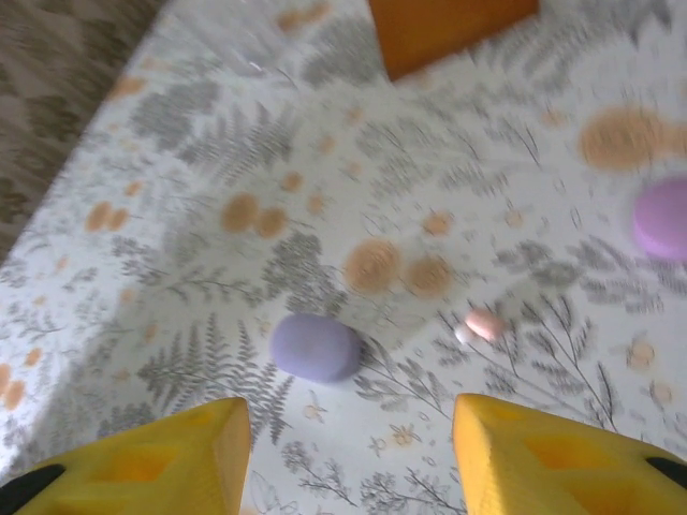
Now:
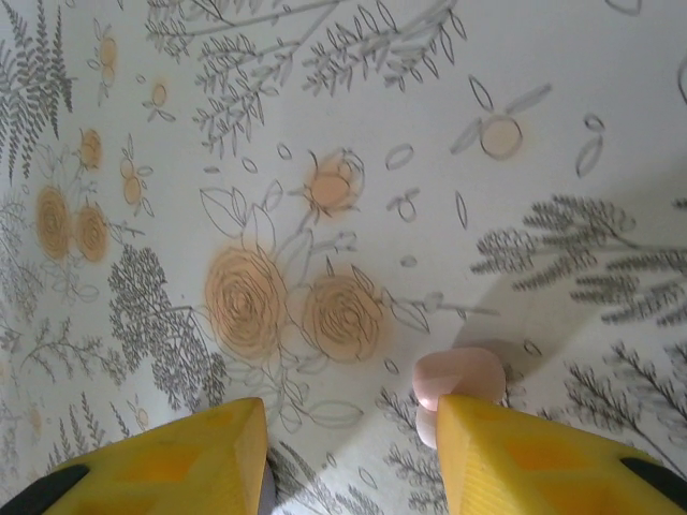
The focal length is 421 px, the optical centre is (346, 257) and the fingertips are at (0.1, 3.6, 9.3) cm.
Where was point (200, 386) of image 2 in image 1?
[322, 308]
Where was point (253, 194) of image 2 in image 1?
[394, 220]
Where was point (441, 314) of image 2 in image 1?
[475, 279]
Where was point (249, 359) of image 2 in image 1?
[364, 295]
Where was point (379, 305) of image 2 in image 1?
[447, 273]
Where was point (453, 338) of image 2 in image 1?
[479, 289]
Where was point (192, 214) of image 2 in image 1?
[353, 223]
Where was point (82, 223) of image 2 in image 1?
[265, 216]
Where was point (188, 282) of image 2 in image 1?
[335, 254]
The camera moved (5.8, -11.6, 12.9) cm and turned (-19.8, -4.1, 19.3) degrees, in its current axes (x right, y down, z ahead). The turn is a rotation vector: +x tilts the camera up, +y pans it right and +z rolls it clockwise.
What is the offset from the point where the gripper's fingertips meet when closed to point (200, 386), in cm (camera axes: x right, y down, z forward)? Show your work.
Same point in image 1: (322, 308)
Lens distortion: small
With the camera's turn undone = (322, 308) rotated by (19.8, 4.1, -19.3) degrees = (345, 163)
Disparity in y = 163 - 386 = -223 px
Pixels from centre = 163 - 257 = -94 px
Depth = (focal length · move down - pixels from centre · move ahead) / disparity = (421 · (-11.6) - (-94) · 12.9) / (-223) = (-4883.6 - (-1212.6)) / (-223) = -3671 / (-223) = 16.5 cm
Right of the camera = (x - centre x) · depth / focal length = (200 - 346) · 16.5 / 421 = -5.7 cm
Down from the camera = (y - centre y) · depth / focal length = (386 - 257) · 16.5 / 421 = 5.1 cm
From the fingertips = (right, down, depth) - fingertips = (-5.7, 5.1, 16.5) - (0.1, 3.6, 9.3) = (-5.8, 1.5, 7.2) cm
Between the fingers? no
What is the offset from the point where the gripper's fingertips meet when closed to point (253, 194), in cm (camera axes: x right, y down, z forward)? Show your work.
Same point in image 1: (394, 220)
Lens distortion: small
With the camera's turn undone = (394, 220) rotated by (19.8, 4.1, -19.3) degrees = (388, 42)
Disparity in y = 42 - 194 = -152 px
Pixels from centre = 42 - 257 = -215 px
Depth = (focal length · move down - pixels from centre · move ahead) / disparity = (421 · (-11.6) - (-215) · 12.9) / (-152) = (-4883.6 - (-2773.5)) / (-152) = -2110.1 / (-152) = 13.9 cm
Right of the camera = (x - centre x) · depth / focal length = (253 - 346) · 13.9 / 421 = -3.1 cm
Down from the camera = (y - centre y) · depth / focal length = (194 - 257) · 13.9 / 421 = -2.1 cm
From the fingertips = (right, down, depth) - fingertips = (-3.1, -2.1, 13.9) - (0.1, 3.6, 9.3) = (-3.2, -5.7, 4.6) cm
Between the fingers? no
